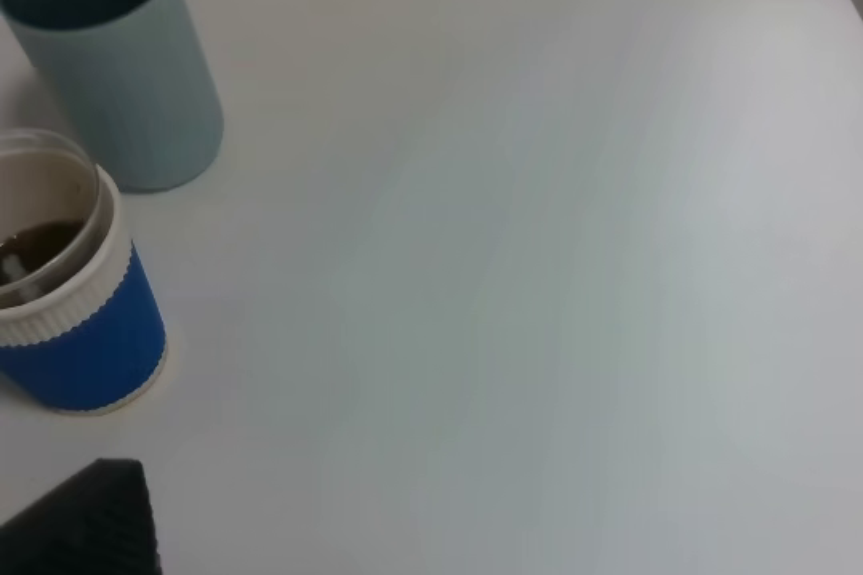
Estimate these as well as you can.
From the camera's perspective, should a hand pushing the blue cup at (64, 300) sideways away from the gripper start on its right or left side?
right
To make the centring error on the blue cup at (64, 300) worse, should the camera be rotated right or left?
right
Suppose the image were accidentally flipped top-to-bottom. On which side of centre would the teal cup at (112, 58) then be, left or right?
left
